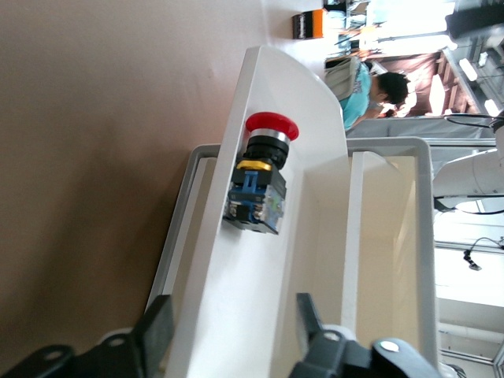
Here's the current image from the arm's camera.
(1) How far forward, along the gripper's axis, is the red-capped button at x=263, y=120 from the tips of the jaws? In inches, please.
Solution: 2.3
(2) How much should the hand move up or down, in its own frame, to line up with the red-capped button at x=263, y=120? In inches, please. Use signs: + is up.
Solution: 4.3
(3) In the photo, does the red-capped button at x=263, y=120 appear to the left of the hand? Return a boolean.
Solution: false
